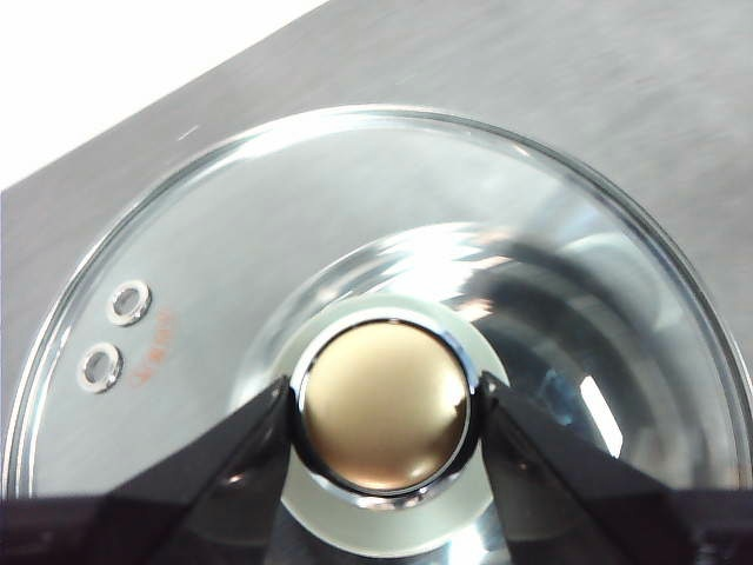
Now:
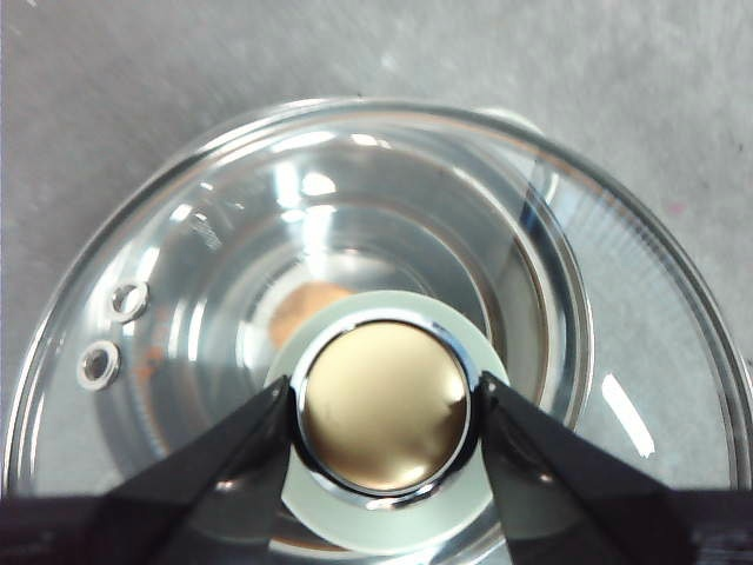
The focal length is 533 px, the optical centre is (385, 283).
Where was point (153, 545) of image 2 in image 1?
on the gripper
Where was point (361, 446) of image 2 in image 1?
moved
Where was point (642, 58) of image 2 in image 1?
out of view
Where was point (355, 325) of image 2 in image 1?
moved
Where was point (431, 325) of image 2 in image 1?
moved
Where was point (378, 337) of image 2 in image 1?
moved
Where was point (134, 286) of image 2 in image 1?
moved
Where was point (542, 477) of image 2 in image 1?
on the gripper
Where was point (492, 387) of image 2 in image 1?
on the gripper
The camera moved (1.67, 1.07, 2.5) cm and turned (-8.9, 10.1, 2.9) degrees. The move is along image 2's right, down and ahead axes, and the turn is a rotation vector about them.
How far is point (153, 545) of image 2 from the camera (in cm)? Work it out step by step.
Match in image 1: it moves with the camera, so can't triangulate
Depth ≈ 6.4 cm
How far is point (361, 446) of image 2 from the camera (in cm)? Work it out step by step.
Match in image 1: it moved, so can't triangulate
Depth ≈ 11.3 cm
